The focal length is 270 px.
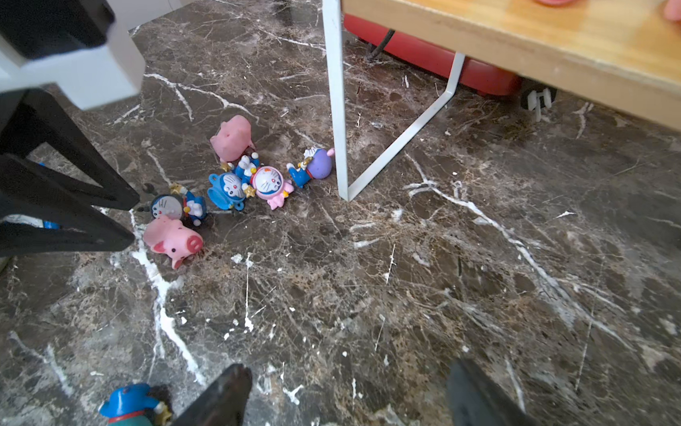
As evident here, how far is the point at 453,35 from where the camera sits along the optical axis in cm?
10.8

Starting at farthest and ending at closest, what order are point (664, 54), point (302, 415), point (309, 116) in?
point (309, 116)
point (302, 415)
point (664, 54)

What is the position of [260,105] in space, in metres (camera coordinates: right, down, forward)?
(-0.103, -0.128, 0.353)

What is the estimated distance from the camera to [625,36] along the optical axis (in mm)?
88

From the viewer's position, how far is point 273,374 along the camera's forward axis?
0.186 metres

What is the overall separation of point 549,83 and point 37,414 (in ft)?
1.122

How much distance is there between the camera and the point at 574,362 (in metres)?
0.174

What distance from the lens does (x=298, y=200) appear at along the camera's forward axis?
266 millimetres

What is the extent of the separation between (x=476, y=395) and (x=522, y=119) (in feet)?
1.069

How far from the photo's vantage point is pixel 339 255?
231 mm

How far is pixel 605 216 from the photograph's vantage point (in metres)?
0.231

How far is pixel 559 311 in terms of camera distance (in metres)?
0.192

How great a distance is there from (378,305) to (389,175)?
125 mm

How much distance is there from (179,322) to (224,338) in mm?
41

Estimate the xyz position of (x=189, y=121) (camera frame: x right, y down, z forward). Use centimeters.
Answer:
(-18.8, -10.6, 34.5)

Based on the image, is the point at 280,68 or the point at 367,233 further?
the point at 280,68

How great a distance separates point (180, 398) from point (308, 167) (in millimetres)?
193

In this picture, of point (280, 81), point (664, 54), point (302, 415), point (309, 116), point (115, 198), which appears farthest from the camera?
point (280, 81)

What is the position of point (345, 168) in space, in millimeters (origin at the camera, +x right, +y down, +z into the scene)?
(5, -34, 222)

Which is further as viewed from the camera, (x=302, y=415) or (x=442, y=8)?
(x=302, y=415)

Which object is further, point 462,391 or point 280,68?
point 280,68

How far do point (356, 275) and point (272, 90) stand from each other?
0.892 feet

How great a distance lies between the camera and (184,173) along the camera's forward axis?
0.975 feet
